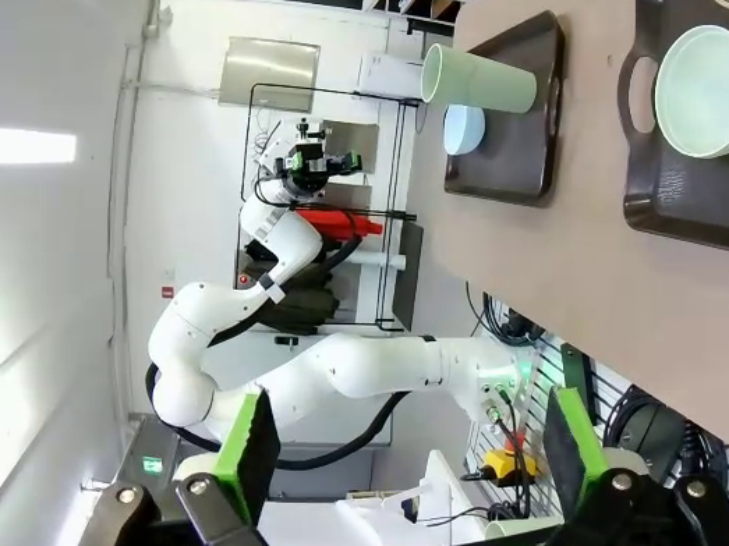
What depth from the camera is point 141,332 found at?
4409 millimetres

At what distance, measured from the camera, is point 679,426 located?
20.95 inches

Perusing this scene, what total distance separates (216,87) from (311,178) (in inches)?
143.52

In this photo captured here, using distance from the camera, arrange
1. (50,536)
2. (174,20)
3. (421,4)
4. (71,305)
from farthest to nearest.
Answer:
(174,20)
(421,4)
(71,305)
(50,536)

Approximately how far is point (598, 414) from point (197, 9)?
4.494 metres

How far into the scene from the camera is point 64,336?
2.878m

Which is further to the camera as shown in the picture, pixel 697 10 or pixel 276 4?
pixel 276 4

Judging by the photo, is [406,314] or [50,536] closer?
[50,536]

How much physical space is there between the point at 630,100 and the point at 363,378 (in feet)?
2.045

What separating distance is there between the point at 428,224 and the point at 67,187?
2.651 m

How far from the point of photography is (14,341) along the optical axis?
7.319 feet

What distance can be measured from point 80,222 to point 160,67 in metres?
1.673

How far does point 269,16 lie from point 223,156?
1.312 m

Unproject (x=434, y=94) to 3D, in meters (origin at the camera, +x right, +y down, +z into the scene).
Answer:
(0.094, -0.248, 0.666)

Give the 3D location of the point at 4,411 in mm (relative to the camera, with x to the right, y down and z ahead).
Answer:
(-1858, 710, 2069)

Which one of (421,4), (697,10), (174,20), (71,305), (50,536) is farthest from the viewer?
(174,20)

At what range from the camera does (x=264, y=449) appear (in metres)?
0.125

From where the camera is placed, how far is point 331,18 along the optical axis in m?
4.067

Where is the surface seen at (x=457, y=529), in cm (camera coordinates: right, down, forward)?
(20.9, 60.2, 106.3)

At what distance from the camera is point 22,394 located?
2272 mm

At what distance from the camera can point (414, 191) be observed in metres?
4.270

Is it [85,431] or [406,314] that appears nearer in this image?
[85,431]

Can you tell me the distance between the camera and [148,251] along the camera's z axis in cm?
427.3
